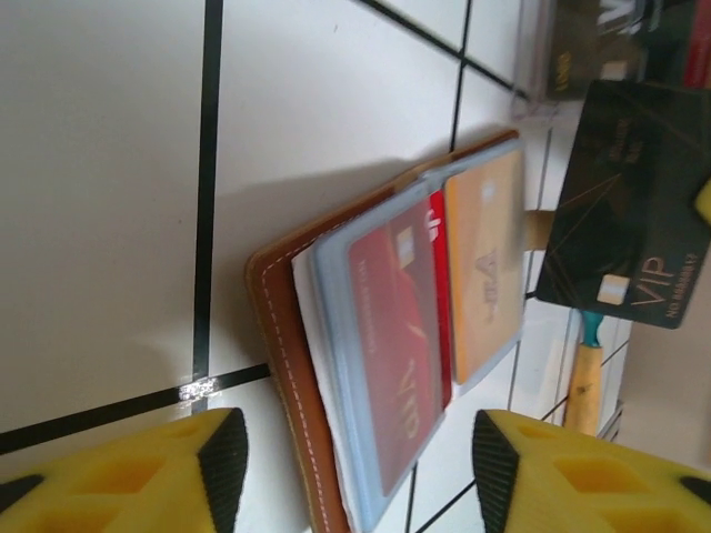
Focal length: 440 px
Could you tell me how far to the left or right the black card located at 633,212 is from the fingers? No need to be exact. right: 10 cm
Could you tell me how far to the left or right the orange card located at 489,267 is from the fingers? No need to be exact. right: 5 cm
Could you tell me how far to the left or right the red card located at 394,332 is from the fingers? No need to be exact. right: 1 cm
